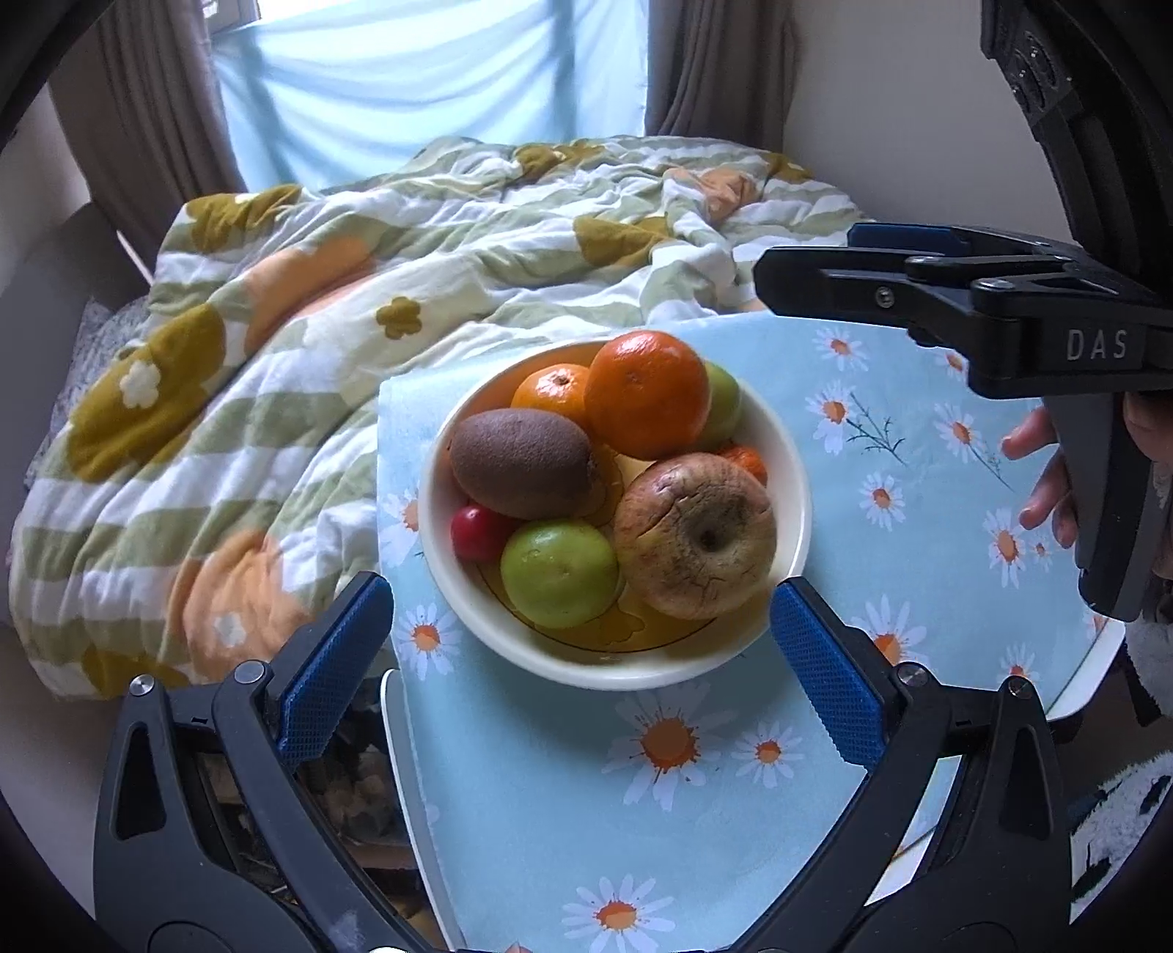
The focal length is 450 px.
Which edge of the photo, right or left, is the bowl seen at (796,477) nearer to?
right
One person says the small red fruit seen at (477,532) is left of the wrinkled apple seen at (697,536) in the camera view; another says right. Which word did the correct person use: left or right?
left
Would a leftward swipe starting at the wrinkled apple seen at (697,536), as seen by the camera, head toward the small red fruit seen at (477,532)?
yes
